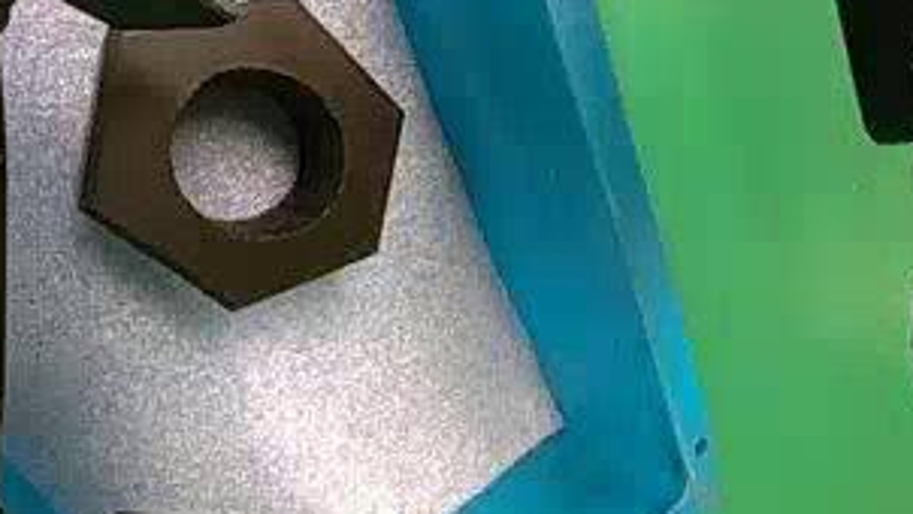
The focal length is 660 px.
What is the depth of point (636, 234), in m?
0.23
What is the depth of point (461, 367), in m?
0.31
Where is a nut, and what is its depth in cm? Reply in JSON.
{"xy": [255, 258], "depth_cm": 20.9}
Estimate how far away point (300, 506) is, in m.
0.27
